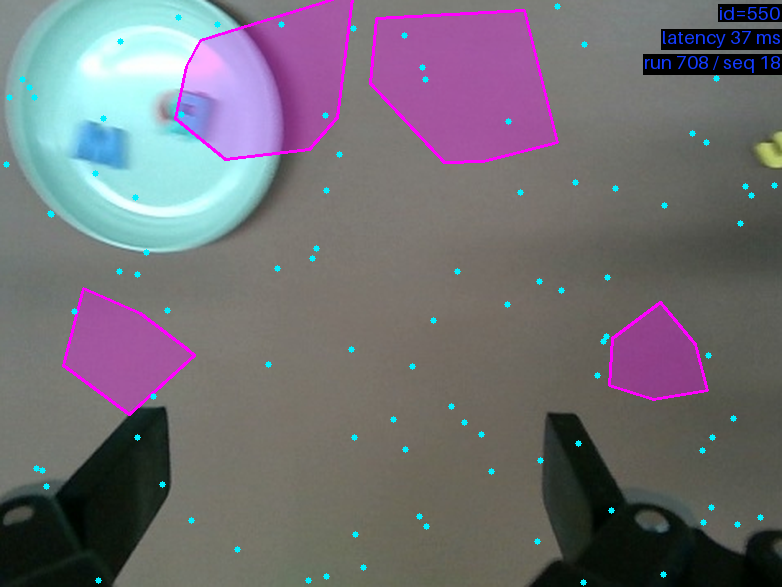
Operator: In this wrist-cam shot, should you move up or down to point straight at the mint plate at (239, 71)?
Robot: up
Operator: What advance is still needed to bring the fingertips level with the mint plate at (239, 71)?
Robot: 0.320 m
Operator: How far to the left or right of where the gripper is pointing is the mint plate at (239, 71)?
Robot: 0.108 m left
